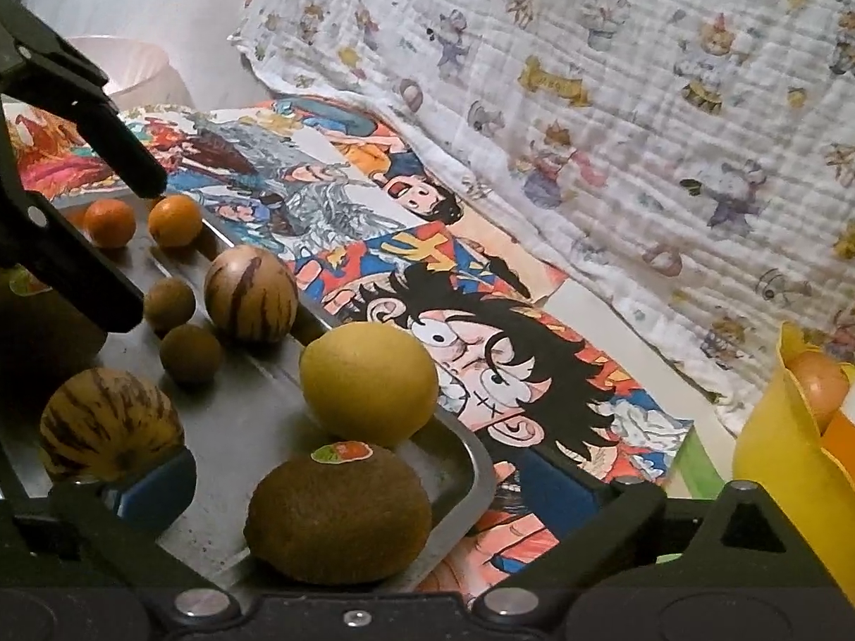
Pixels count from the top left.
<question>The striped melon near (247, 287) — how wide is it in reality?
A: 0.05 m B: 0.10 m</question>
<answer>A</answer>
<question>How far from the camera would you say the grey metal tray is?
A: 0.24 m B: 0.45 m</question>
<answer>A</answer>
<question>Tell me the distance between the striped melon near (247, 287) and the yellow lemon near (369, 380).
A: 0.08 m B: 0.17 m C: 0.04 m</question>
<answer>A</answer>
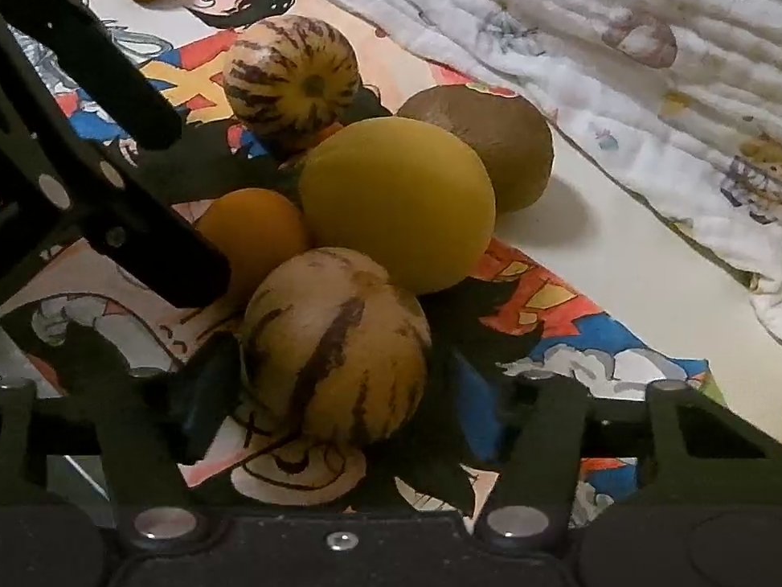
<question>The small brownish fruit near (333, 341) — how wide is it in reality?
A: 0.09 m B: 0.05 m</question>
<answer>B</answer>
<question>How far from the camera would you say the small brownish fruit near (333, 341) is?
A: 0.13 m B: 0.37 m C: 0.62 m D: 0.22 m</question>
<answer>A</answer>
